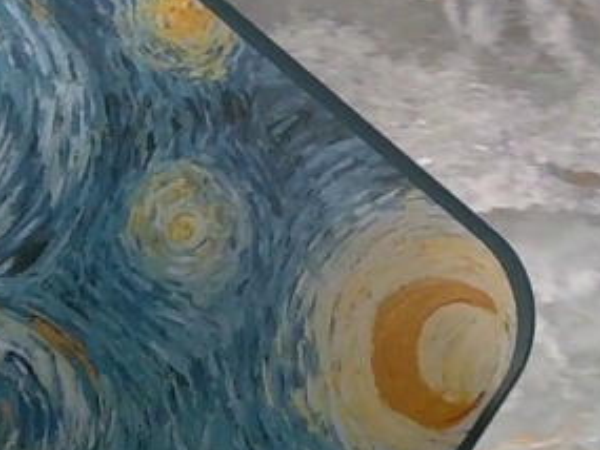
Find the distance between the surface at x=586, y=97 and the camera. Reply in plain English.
From where the picture was taken, the surface at x=586, y=97 is about 20.3 cm away.
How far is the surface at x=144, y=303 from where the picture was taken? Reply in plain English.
Looking through the camera, the surface at x=144, y=303 is about 10.4 cm away.
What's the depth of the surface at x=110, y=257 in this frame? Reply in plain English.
In camera coordinates, the surface at x=110, y=257 has a depth of 10.3 cm.
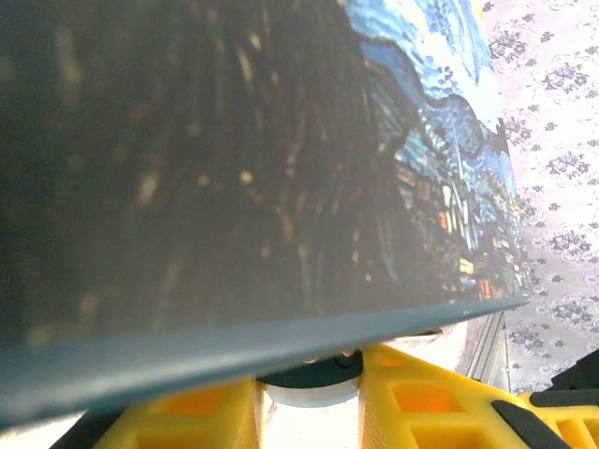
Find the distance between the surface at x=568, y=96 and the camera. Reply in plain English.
From where the picture was taken, the surface at x=568, y=96 is about 48.2 cm away.
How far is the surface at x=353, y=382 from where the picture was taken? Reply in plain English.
Looking through the camera, the surface at x=353, y=382 is about 8.2 cm away.
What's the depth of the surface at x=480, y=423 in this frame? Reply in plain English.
In camera coordinates, the surface at x=480, y=423 has a depth of 5.7 cm.
